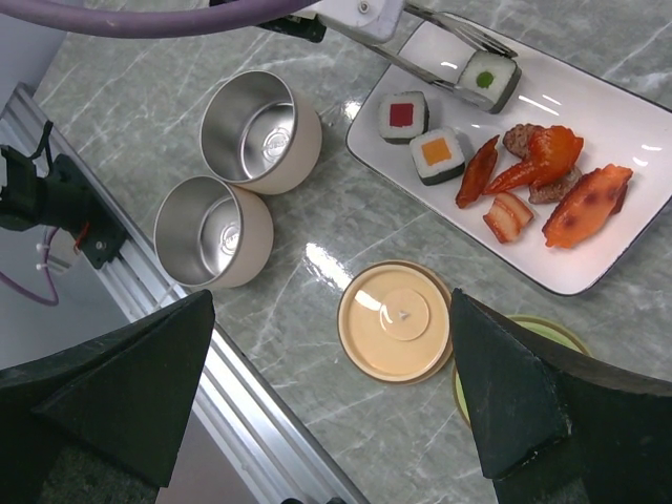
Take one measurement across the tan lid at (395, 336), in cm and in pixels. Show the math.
Actual span ≈ 10.9 cm
Opposite edges: (392, 261), (397, 382)
Span in pixels = sqrt((397 - 392)^2 + (382 - 261)^2) = 121 px
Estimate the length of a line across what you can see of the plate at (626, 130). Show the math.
Actual span ≈ 15.4 cm
Opposite edges: (462, 230), (573, 68)
Span in pixels = sqrt((573 - 462)^2 + (230 - 68)^2) = 196 px
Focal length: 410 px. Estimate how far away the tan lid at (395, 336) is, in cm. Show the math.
Depth = focal length * actual span / span in pixels = 410 * 10.9 / 121 = 36.9 cm
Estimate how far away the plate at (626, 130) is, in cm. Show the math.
Depth = focal length * actual span / span in pixels = 410 * 15.4 / 196 = 32.2 cm
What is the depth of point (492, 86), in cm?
34.3
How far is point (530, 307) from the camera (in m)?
0.344
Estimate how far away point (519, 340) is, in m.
0.096
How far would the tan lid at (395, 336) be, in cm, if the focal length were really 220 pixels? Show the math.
Depth = focal length * actual span / span in pixels = 220 * 10.9 / 121 = 19.8 cm
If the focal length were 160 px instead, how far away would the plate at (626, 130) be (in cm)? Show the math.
Depth = focal length * actual span / span in pixels = 160 * 15.4 / 196 = 12.6 cm
